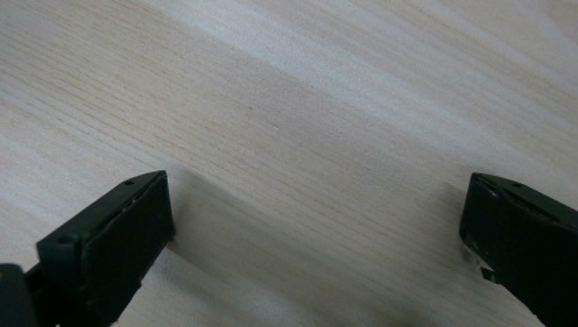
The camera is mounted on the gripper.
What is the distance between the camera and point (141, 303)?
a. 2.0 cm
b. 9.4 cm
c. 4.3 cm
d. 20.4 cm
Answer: b.
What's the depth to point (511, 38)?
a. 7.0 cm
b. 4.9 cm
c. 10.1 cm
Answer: c.
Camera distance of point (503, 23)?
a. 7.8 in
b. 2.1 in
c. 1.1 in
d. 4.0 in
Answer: d.
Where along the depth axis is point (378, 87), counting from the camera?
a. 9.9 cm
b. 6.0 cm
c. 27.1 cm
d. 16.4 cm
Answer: a.
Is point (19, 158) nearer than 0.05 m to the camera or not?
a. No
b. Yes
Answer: a.
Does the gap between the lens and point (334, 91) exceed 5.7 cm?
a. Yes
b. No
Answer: a.
